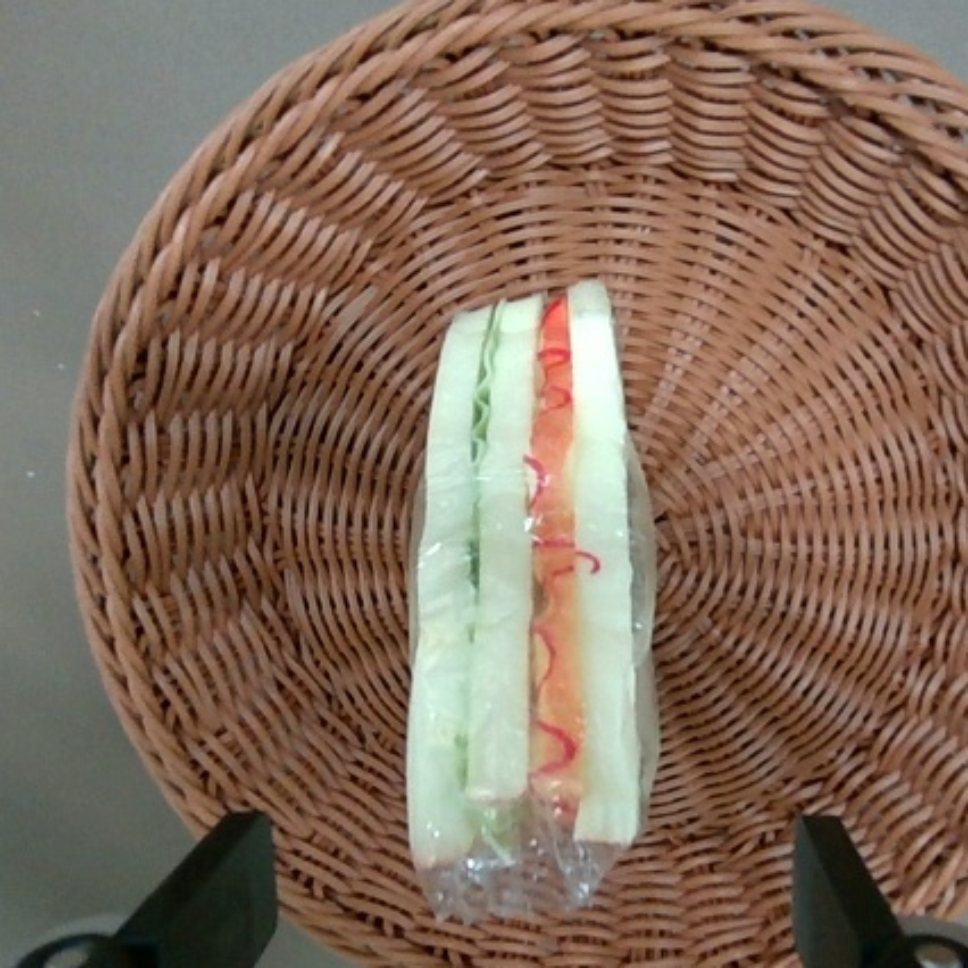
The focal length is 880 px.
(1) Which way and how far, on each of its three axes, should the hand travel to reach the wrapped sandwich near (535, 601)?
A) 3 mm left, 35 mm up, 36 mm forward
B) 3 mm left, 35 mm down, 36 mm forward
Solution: A
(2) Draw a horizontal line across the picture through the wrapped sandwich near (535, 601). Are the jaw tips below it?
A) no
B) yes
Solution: B
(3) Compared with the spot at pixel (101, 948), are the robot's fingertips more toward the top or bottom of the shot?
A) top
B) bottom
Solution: A
